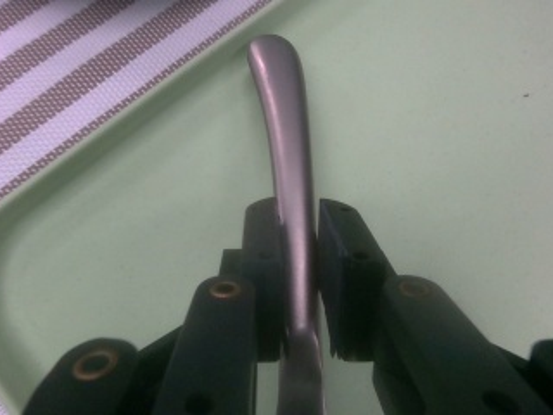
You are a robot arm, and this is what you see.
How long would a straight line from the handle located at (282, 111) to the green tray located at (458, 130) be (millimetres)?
81
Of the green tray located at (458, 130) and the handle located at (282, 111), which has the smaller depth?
handle
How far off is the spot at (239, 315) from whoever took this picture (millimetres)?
65
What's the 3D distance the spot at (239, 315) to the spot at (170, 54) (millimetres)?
125
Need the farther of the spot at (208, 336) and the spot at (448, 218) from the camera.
spot at (448, 218)
